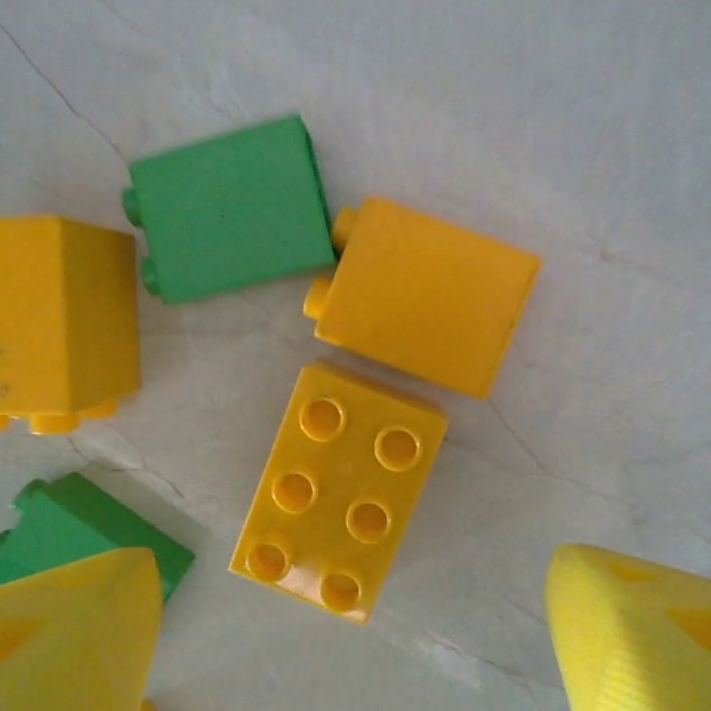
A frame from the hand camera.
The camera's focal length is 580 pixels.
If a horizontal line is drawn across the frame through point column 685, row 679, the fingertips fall above it.
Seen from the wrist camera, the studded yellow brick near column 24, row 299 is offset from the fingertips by 6.2 centimetres to the left.
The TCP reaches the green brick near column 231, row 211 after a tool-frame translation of 2.5 centimetres to the left, 4.6 centimetres up and 5.4 centimetres forward.
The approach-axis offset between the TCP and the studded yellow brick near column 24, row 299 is 3.6 centimetres.
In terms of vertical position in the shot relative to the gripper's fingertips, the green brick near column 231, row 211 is further up.
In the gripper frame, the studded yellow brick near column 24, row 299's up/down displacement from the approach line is 3.3 centimetres up.
